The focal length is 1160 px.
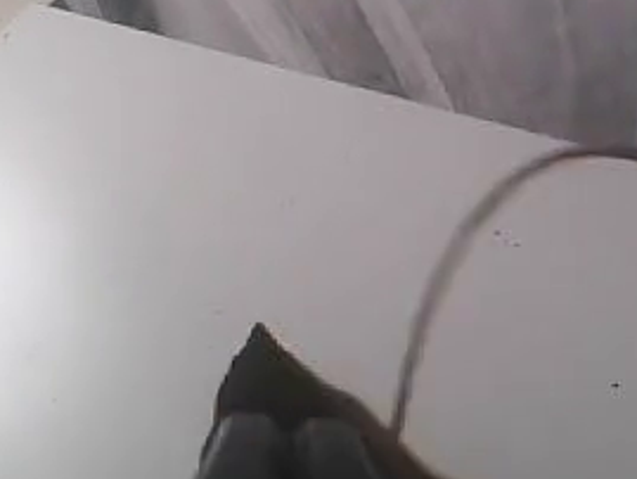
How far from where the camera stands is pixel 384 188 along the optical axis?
2.490 ft

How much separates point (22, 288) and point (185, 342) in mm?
183

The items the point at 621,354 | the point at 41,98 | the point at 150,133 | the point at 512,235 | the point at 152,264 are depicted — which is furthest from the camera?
the point at 41,98

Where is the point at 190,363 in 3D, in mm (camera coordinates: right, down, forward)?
(-81, 78, 735)

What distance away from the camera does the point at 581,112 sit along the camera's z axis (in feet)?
2.81

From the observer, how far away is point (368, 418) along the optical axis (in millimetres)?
645

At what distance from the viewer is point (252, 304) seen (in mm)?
744

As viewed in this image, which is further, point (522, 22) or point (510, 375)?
point (522, 22)

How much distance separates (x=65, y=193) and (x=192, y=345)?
0.794 feet

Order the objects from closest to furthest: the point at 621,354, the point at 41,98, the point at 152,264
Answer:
the point at 621,354, the point at 152,264, the point at 41,98

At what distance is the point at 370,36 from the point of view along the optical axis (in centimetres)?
98.3

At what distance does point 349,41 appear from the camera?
40.06 inches

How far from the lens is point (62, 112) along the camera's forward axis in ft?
3.32

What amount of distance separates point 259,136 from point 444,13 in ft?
0.55

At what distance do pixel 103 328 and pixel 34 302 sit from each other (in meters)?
0.08

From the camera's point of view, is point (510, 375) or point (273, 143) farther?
point (273, 143)

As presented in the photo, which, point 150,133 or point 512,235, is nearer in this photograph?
point 512,235

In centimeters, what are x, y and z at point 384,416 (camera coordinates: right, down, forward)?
(3.6, 9.6, 64.0)

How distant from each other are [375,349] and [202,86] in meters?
0.35

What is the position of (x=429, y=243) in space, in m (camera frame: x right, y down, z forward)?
(0.067, 0.002, 0.709)

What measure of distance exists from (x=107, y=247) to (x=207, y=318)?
0.446 ft

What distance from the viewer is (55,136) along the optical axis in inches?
39.08

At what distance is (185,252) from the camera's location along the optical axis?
808 mm
